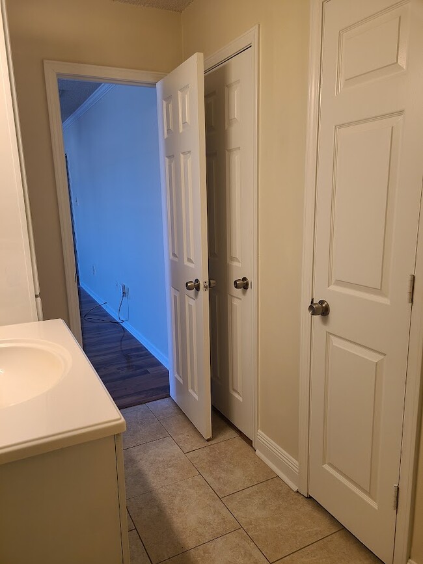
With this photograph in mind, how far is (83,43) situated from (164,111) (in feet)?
1.85

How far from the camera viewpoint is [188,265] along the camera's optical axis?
7.89 feet

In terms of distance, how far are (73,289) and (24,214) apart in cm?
98

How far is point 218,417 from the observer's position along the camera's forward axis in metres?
2.70

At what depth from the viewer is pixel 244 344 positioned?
2348mm

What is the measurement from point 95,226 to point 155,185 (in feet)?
8.15

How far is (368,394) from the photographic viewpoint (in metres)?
1.56

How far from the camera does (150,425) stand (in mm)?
2615

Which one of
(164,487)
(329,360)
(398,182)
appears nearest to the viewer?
(398,182)

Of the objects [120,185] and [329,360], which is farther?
[120,185]

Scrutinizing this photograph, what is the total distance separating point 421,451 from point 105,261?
14.5ft

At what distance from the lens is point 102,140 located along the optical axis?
4.68 metres

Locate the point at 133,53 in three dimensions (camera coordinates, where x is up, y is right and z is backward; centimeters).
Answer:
(134, -46, -255)

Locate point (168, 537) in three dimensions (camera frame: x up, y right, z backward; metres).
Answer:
(-1.05, -0.18, -1.78)

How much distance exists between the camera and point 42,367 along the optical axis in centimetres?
136

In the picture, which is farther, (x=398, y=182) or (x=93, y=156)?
(x=93, y=156)

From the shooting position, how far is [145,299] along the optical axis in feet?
13.0

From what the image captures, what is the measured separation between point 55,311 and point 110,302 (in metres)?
2.69

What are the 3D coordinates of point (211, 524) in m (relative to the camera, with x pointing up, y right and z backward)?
(-1.03, 0.00, -1.83)

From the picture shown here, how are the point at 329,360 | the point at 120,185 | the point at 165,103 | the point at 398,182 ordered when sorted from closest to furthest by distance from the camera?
the point at 398,182, the point at 329,360, the point at 165,103, the point at 120,185

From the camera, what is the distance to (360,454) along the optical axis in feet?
5.34

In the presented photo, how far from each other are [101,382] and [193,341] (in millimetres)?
1382

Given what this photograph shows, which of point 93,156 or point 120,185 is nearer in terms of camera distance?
point 120,185
